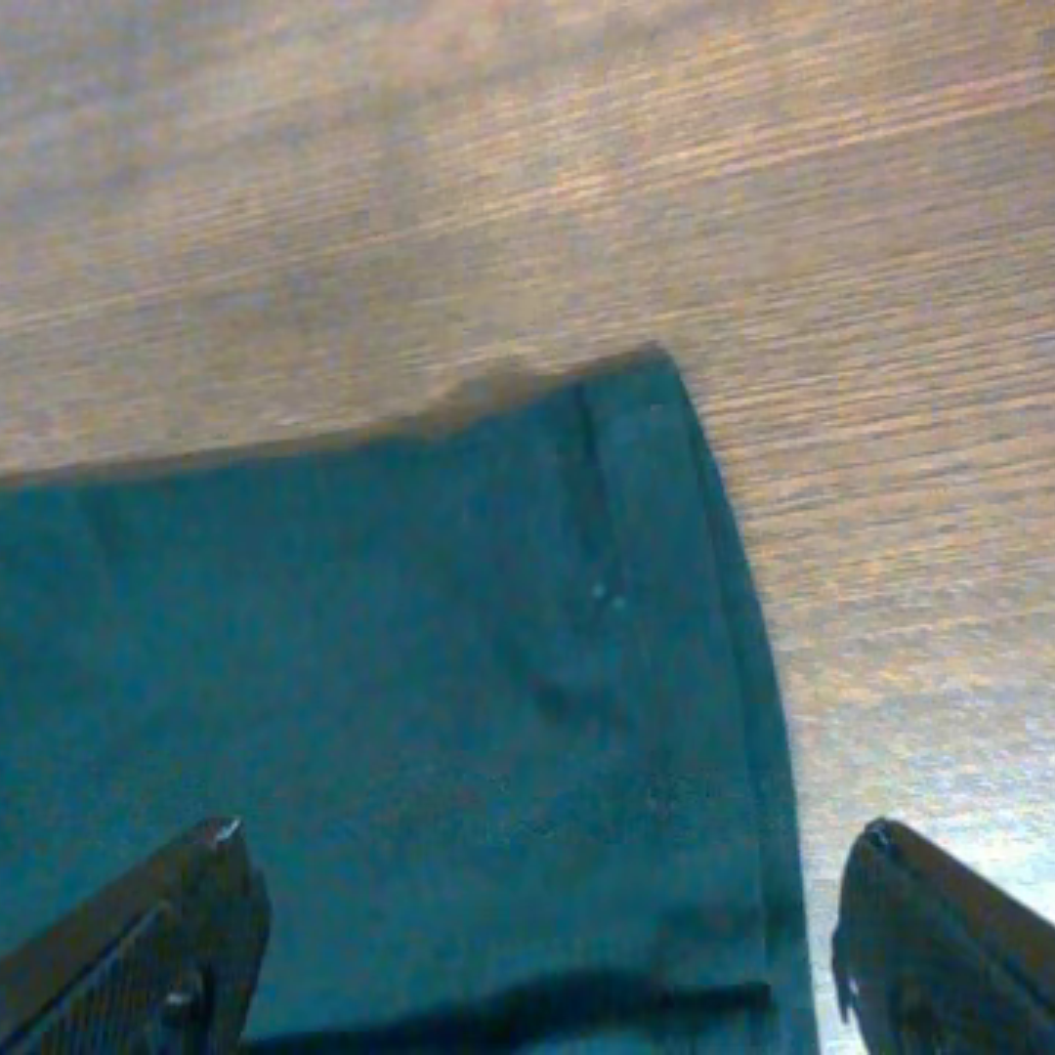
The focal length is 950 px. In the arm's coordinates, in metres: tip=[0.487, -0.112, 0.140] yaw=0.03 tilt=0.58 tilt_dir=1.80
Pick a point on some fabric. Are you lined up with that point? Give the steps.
Fabric: pixel (397, 646)
Spot straight below the gripper: (623, 742)
Offset right in the image ≈ -0.058 m
Offset up in the image ≈ 0.023 m
Image right, in the arm's axes = (cos(yaw), sin(yaw)) = (cos(0.03), sin(0.03)) = (1.000, 0.030)
Image up, in the arm's axes = (-sin(yaw), cos(yaw)) = (-0.030, 1.000)
Move = offset right × image right + offset up × image up = -0.058 × (1.000, 0.030) + 0.023 × (-0.030, 1.000) = (-0.059, 0.021) m
New position = tip + move = (0.487, -0.112) + (-0.059, 0.021) = (0.428, -0.091) m
Length of the move = √((-0.059)² + 0.021²) = 0.063 m
Lined up (within 0.02 m)? 0.063 ≥ 0.02, so no
